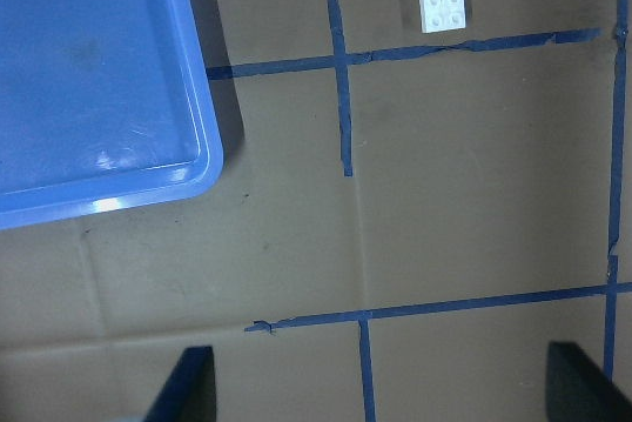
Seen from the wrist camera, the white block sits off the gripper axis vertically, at 5.8 inches up.
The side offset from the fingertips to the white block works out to 2.8 inches to the right.
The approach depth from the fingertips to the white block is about 11.4 inches.
